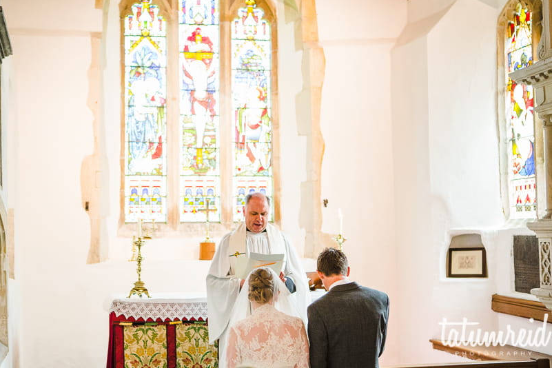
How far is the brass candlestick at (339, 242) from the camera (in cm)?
760.2
